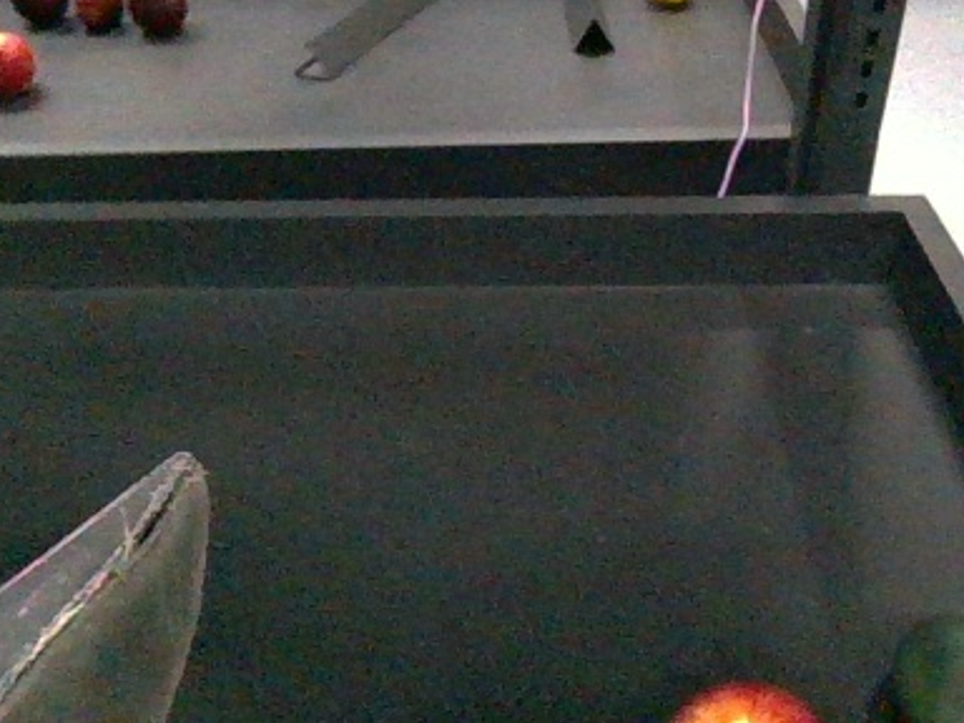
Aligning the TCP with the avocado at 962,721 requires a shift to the right.
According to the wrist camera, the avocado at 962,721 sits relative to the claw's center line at thirty-three centimetres down.
